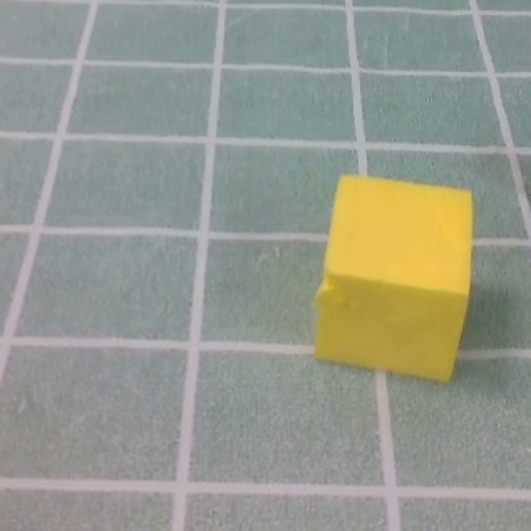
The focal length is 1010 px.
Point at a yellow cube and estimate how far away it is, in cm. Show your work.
Location: (391, 304)
Endpoints: (379, 368), (412, 184)
Apparent size = √((412 − 379)² + (368 − 184)²) = 187 px
Real size ≈ 4.8 cm
Depth = focal length × real size / apparent size = 1010 × 4.8 / 187 = 25.9 cm
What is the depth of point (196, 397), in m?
0.253
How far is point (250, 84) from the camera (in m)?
0.350
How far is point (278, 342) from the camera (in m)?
0.267
